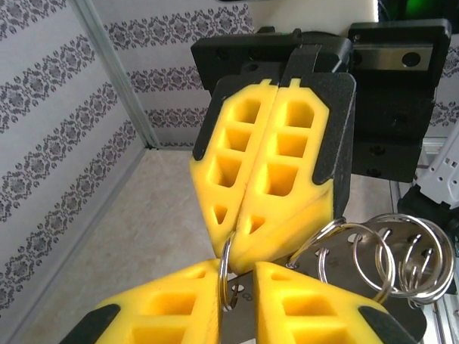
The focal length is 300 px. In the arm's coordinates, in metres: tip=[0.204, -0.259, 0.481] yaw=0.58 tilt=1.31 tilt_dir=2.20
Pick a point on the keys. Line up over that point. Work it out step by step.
Keys: at (362, 249)
Going straight down, the gripper lands at: (239, 275)
Offset right in the picture ~ 0.040 m
Offset up in the picture ~ 0.007 m
Picture right, in the arm's axes = (cos(yaw), sin(yaw)) = (cos(0.58), sin(0.58)) = (0.836, 0.548)
Picture up, in the arm's axes = (-sin(yaw), cos(yaw)) = (-0.548, 0.836)
Move = offset right * picture right + offset up * picture up = 0.040 * (0.836, 0.548) + 0.007 * (-0.548, 0.836) = (0.030, 0.028) m
Target = tip + move = (0.204, -0.259) + (0.030, 0.028) = (0.234, -0.231) m
Distance to move = sqrt(0.030**2 + 0.028**2) = 0.041 m
Lined up to begin with (within 0.02 m)? 0.041 >= 0.02, so no
